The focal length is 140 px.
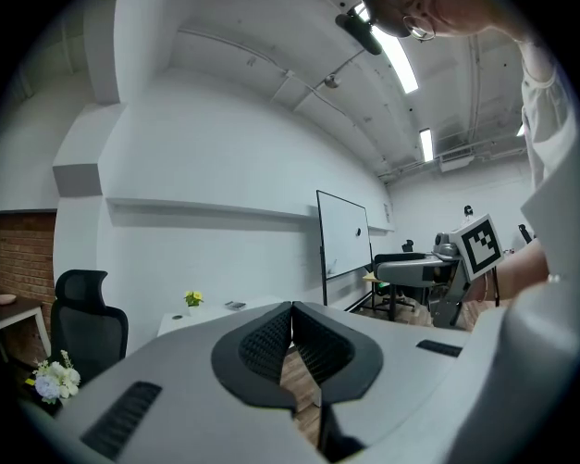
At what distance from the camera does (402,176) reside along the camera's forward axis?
3.81 meters

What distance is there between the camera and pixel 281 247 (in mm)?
1379

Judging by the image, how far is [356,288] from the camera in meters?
2.14

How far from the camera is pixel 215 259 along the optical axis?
0.99 m

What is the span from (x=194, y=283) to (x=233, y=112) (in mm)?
1603

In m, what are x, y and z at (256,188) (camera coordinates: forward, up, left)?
(1.135, 0.369, 0.283)

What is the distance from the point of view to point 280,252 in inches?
53.63

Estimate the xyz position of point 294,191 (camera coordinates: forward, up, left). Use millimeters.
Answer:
(1400, 420, -48)

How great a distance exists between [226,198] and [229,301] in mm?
801

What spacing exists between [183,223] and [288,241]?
958 millimetres

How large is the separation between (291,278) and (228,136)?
1.48 m

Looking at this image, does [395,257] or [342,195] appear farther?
[342,195]

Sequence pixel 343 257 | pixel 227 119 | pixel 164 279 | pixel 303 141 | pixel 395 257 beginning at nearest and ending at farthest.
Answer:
pixel 395 257 < pixel 164 279 < pixel 227 119 < pixel 343 257 < pixel 303 141

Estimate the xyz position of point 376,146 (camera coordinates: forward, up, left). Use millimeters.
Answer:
(2674, 2012, -2058)

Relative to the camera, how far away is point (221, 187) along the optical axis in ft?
3.12

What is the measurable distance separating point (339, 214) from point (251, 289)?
122.1 centimetres

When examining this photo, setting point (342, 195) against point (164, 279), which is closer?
point (164, 279)

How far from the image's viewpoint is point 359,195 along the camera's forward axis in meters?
2.44

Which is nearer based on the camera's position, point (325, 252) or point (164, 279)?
point (164, 279)

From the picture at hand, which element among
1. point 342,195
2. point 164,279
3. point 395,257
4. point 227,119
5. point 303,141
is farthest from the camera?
point 342,195

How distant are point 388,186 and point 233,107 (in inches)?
203.66

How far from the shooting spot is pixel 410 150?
2724 millimetres

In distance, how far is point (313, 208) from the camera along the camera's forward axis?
153.0 centimetres
